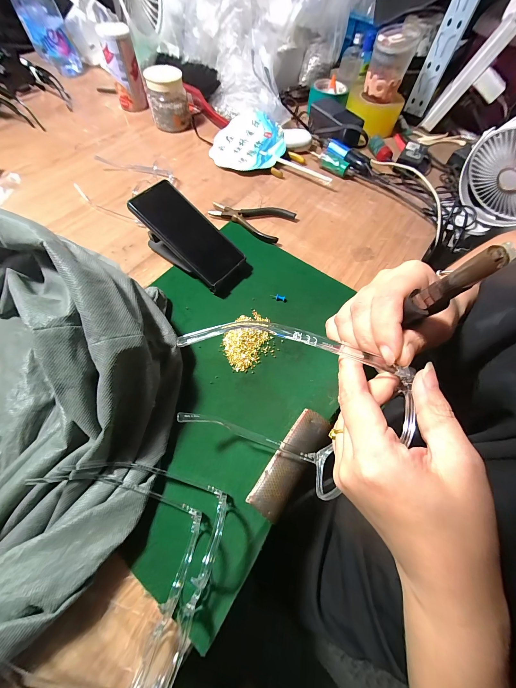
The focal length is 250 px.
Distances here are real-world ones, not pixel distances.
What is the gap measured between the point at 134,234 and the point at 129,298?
20.6cm

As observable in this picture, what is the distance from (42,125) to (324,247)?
68.0 centimetres

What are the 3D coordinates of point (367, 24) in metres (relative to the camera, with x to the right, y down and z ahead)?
(0.261, -0.762, 0.590)

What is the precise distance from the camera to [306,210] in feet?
1.489

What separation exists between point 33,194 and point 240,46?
537 millimetres

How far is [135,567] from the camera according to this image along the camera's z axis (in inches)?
9.07

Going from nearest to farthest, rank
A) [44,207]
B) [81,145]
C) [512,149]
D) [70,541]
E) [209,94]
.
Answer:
[70,541] → [512,149] → [44,207] → [81,145] → [209,94]

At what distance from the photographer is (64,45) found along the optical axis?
603mm

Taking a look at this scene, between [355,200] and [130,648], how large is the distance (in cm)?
66.0

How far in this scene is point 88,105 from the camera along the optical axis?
0.607 m

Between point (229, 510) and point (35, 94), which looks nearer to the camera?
point (229, 510)

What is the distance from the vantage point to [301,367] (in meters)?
0.322

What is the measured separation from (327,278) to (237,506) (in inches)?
12.89

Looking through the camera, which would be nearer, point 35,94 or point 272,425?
point 272,425

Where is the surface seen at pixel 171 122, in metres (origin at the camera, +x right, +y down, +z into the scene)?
(-0.186, -0.476, 0.532)

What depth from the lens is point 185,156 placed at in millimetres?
515

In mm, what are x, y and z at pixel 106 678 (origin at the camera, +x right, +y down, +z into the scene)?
(-122, 269, 199)

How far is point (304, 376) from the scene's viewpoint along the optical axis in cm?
31.7

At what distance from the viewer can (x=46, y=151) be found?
0.505 metres

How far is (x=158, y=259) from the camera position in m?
0.392

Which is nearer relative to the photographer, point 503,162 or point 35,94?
point 503,162

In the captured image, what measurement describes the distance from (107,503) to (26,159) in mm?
658

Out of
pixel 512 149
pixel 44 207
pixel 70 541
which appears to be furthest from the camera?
pixel 44 207
